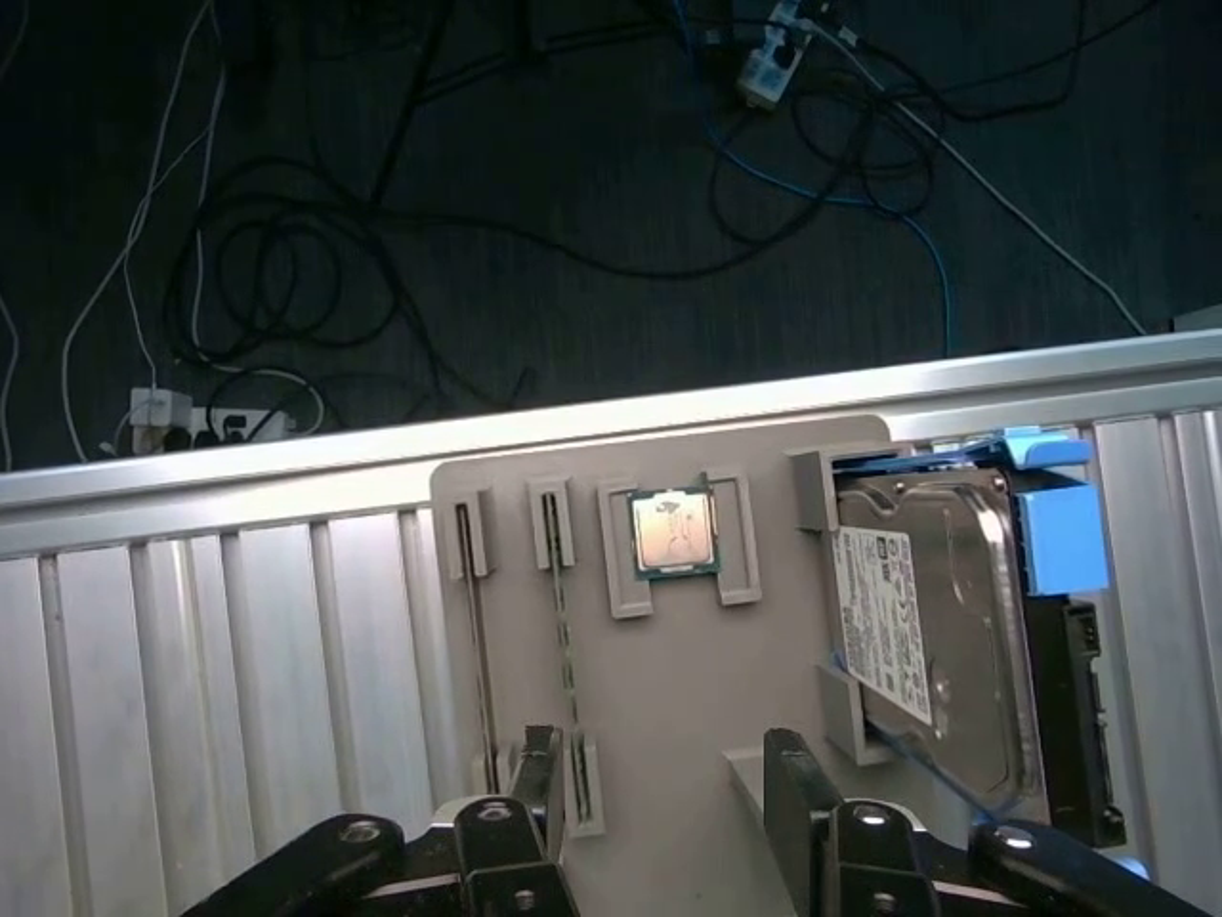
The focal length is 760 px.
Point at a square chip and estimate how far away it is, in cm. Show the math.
Location: (673, 520)
Endpoints: (670, 489), (678, 576)
Apparent size = √((678 − 670)² + (576 − 489)²) = 87 px
Actual size ≈ 3.8 cm
Depth = focal length × actual size ÷ apparent size = 760 × 3.8 ÷ 87 = 33.2 cm
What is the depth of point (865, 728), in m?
0.303
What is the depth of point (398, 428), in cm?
34.0
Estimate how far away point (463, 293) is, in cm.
115.3
